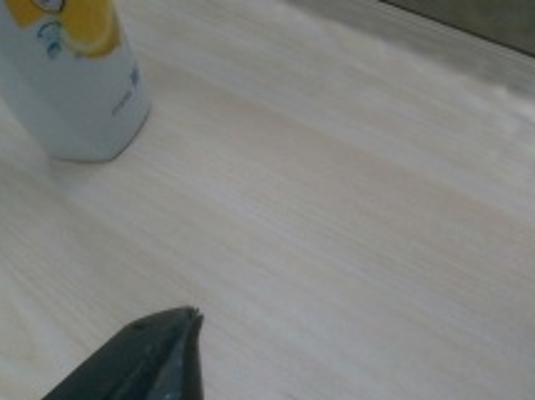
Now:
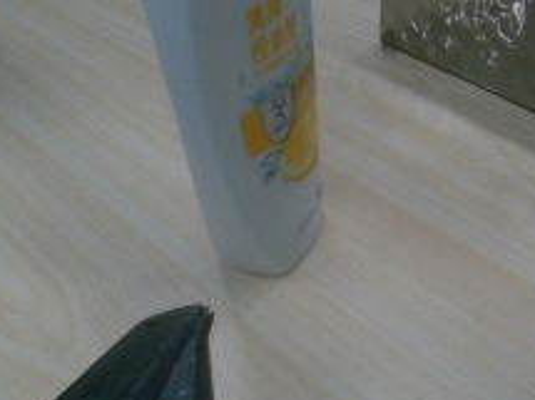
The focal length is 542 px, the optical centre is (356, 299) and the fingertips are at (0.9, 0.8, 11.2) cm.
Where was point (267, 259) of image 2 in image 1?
[88, 146]
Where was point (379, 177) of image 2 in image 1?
[207, 66]
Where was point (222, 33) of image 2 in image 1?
out of view
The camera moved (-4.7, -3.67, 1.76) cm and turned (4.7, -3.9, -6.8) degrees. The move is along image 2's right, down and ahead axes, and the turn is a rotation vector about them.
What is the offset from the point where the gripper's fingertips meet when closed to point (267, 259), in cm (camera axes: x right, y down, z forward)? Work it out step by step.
Same point in image 1: (88, 146)
Lens distortion: small
Corrected for the turn = (88, 146) rotated by (-4.7, 3.9, 6.8) degrees = (154, 170)
Parallax in x = 154 - 267 = -113 px
Pixels from centre = 154 - 356 = -202 px
Depth = (focal length · move right - pixels from centre · move ahead) / parallax = (542 · (-4.7) - (-202) · 1.76) / (-113) = (-2547.4 - (-355.52)) / (-113) = -2191.88 / (-113) = 19.4 cm
Right of the camera = (x - centre x) · depth / focal length = (267 - 356) · 19.4 / 542 = -3.2 cm
Down from the camera = (y - centre y) · depth / focal length = (259 - 299) · 19.4 / 542 = -1.4 cm
Offset = (right, down, depth) - fingertips = (-3.2, -1.4, 19.4) - (0.9, 0.8, 11.2) = (-4.1, -2.2, 8.2) cm
Would the fingertips close on that exact spot? no
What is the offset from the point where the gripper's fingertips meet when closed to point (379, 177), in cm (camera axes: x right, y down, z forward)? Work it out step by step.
Same point in image 1: (207, 66)
Lens distortion: small
Corrected for the turn = (207, 66) rotated by (-4.7, 3.9, 6.8) degrees = (275, 107)
Parallax in x = 275 - 379 = -104 px
Pixels from centre = 275 - 356 = -81 px
Depth = (focal length · move right - pixels from centre · move ahead) / parallax = (542 · (-4.7) - (-81) · 1.76) / (-104) = (-2547.4 - (-142.56)) / (-104) = -2404.84 / (-104) = 23.1 cm
Right of the camera = (x - centre x) · depth / focal length = (379 - 356) · 23.1 / 542 = 1.0 cm
Down from the camera = (y - centre y) · depth / focal length = (177 - 299) · 23.1 / 542 = -5.2 cm
Offset = (right, down, depth) - fingertips = (1.0, -5.2, 23.1) - (0.9, 0.8, 11.2) = (0.1, -6.0, 11.9) cm
Would the fingertips close on that exact spot? no
